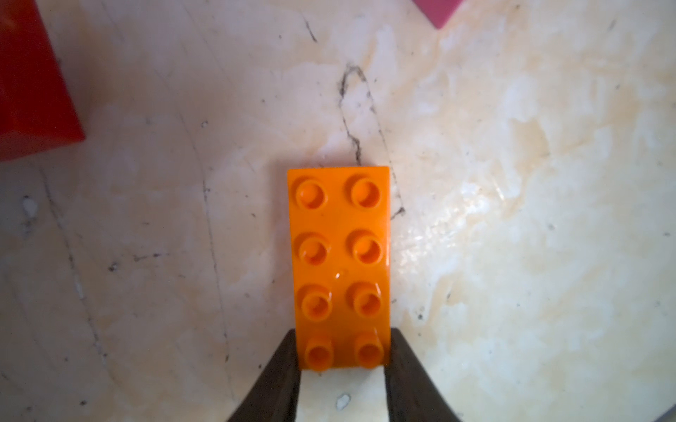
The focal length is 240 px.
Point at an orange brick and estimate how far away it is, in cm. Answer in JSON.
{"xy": [340, 256], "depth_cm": 7.8}
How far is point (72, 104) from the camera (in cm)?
8.4
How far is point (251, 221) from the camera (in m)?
0.092
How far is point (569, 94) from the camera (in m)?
0.089
